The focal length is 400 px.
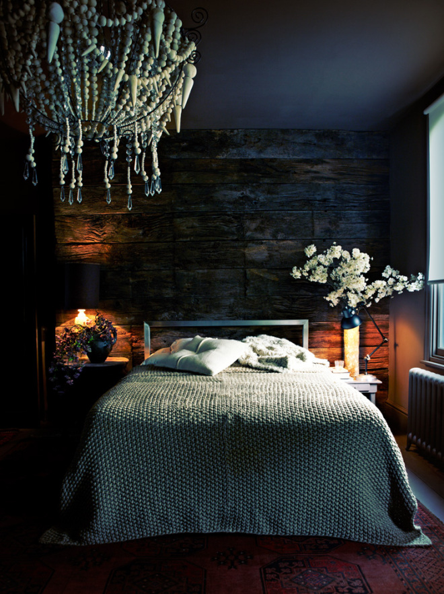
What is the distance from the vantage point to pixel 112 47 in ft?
5.81

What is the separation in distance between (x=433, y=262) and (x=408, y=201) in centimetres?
64

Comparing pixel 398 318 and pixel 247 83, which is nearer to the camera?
pixel 247 83

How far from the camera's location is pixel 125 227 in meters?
3.58

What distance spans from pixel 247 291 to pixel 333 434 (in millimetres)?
1958

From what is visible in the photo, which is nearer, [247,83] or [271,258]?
[247,83]

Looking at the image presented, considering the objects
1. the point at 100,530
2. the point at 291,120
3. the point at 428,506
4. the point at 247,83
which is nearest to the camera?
the point at 100,530

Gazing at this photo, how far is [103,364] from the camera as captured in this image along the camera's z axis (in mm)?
3268

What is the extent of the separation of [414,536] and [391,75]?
2.71 meters

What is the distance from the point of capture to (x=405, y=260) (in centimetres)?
334

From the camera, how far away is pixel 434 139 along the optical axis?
115 inches

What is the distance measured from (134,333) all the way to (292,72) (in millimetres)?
2400

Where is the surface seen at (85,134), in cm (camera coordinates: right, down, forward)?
(-72, -85, 210)

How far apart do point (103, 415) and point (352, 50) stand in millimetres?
2463

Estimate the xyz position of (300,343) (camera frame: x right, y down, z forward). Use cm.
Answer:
(71, 42, 362)

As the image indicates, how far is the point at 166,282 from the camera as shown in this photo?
359 cm

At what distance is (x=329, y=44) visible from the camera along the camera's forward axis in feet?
7.58

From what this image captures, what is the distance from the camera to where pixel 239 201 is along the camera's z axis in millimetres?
3582

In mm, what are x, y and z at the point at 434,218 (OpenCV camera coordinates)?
(1554, -574, 2930)

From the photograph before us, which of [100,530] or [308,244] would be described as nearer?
[100,530]

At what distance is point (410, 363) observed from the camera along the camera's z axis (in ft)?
10.7

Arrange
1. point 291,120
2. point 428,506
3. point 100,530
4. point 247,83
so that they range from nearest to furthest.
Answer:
point 100,530 < point 428,506 < point 247,83 < point 291,120

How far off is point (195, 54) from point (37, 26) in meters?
0.78
